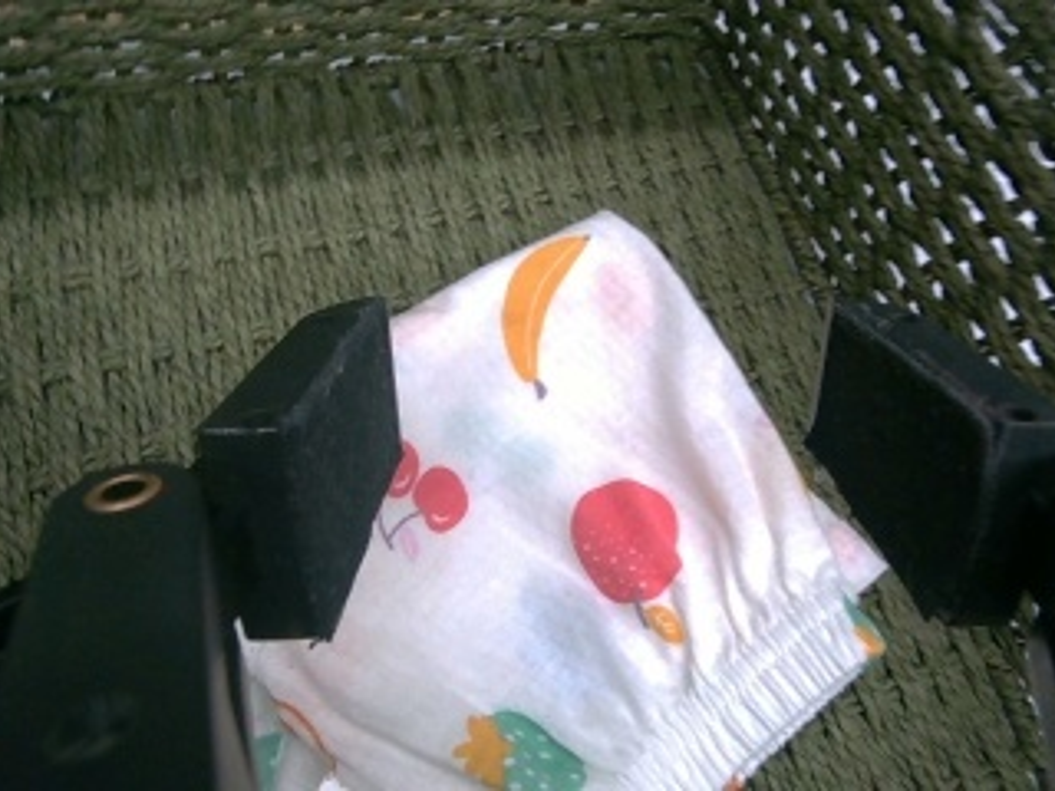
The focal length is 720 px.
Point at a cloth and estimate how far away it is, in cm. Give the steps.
Position in the image: (598, 634)
Endpoints: (301, 737), (764, 408)
Apparent size = sqrt((764 - 301)**2 + (737 - 408)**2) = 568 px
Physical size ~ 13.1 cm
Distance from the camera = focal length * physical size / apparent size = 720 * 13.1 / 568 = 16.6 cm
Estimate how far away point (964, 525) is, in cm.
8.0
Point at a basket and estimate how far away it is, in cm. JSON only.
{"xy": [176, 169], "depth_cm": 21.0}
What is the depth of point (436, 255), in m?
0.22
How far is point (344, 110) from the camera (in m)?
0.23
